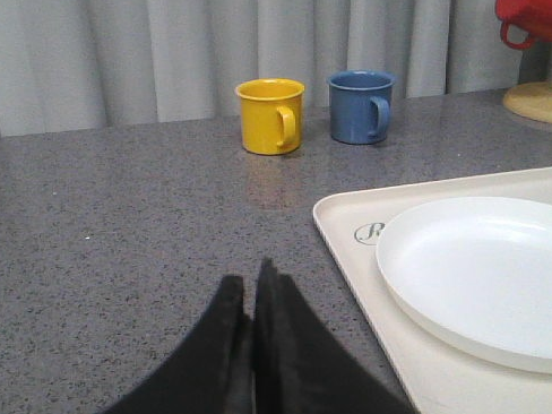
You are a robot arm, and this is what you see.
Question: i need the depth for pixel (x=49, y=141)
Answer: Depth: 67.5 centimetres.

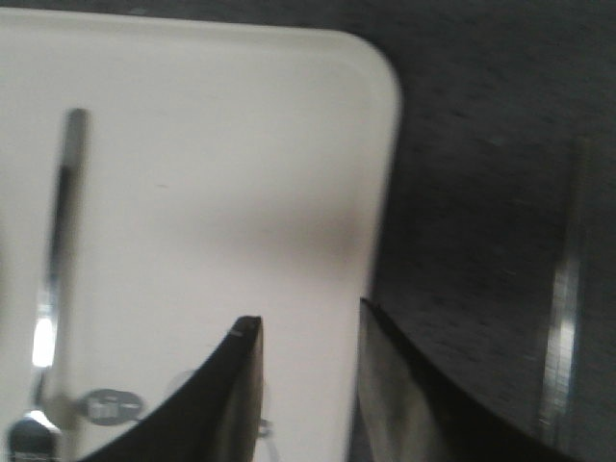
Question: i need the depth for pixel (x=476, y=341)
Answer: Depth: 22.4 centimetres.

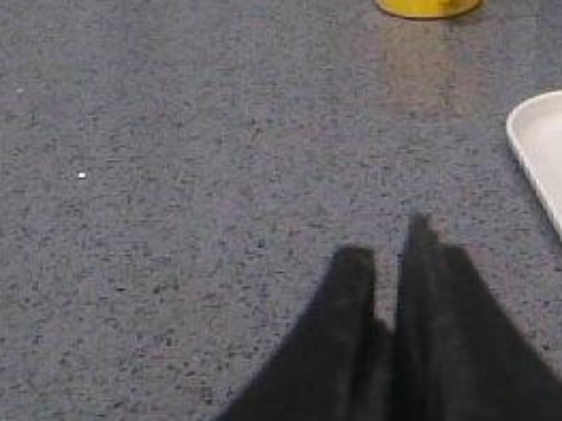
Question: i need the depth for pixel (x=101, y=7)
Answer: Depth: 66.5 centimetres.

